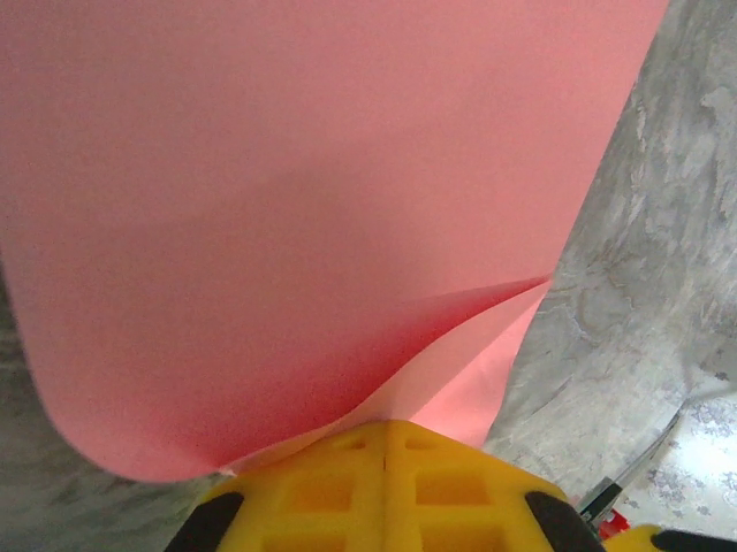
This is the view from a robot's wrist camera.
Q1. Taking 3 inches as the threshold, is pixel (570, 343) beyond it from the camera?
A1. yes

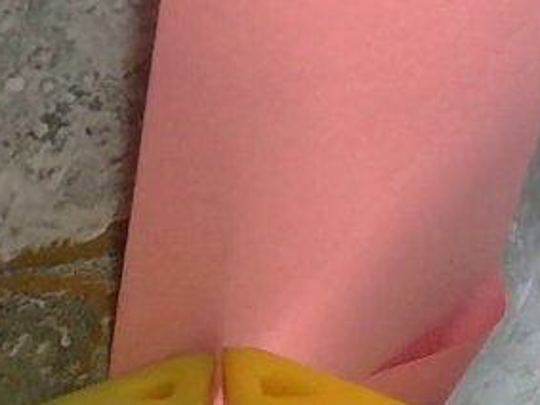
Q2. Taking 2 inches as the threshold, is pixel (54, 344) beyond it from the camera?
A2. yes

